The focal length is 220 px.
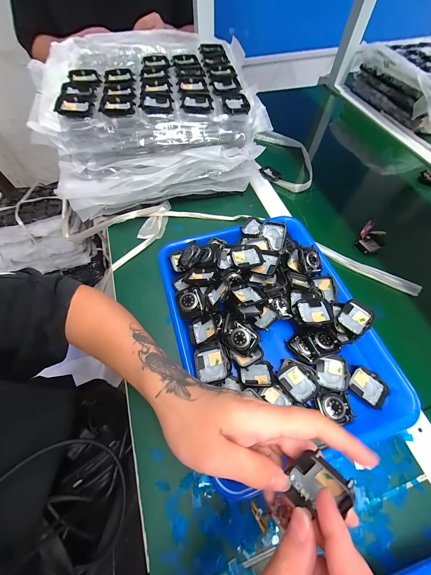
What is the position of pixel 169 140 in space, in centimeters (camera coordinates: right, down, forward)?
(-6.9, -22.5, 34.5)

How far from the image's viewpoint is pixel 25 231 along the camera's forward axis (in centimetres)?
79.1

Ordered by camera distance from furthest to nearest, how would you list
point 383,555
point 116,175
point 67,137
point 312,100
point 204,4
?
point 312,100 > point 204,4 > point 116,175 > point 67,137 > point 383,555

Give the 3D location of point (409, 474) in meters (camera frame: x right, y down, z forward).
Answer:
(0.213, 0.207, 0.233)

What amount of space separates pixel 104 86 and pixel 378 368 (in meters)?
0.569

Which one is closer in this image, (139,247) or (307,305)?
(307,305)

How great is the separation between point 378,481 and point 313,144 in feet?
3.165

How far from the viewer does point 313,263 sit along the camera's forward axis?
32.6cm

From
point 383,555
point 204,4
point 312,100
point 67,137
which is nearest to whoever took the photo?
point 383,555

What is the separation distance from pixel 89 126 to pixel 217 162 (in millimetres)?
193

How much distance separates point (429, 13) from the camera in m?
0.990

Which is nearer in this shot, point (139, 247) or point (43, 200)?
point (139, 247)

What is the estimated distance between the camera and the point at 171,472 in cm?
24.0

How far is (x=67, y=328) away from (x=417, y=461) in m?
0.437

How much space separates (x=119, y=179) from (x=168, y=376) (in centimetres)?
34.6

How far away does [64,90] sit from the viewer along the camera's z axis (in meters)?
0.337

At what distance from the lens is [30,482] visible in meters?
0.243

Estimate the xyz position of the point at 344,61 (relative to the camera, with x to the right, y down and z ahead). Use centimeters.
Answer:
(36.9, -64.3, 63.4)

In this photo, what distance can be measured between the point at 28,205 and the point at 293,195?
3.114 feet

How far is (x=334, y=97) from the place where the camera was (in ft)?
2.309

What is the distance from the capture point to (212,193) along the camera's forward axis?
436 mm

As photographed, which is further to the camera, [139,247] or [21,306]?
[139,247]

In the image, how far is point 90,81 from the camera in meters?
0.373
